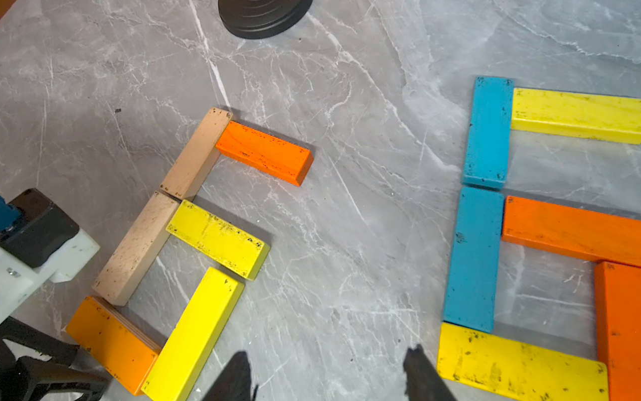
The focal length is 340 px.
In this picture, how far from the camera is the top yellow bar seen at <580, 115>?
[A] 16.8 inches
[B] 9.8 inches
B
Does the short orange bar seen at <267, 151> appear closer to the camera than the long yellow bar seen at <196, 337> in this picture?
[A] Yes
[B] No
B
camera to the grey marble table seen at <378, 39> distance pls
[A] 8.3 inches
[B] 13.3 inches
B
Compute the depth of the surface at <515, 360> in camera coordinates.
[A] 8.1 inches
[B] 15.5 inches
A
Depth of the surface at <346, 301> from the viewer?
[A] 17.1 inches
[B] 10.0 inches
B
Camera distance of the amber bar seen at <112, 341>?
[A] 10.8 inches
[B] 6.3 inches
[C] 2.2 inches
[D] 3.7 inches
A
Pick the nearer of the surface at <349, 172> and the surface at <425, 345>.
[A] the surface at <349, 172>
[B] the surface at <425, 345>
B
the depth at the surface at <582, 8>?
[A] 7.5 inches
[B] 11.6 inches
B
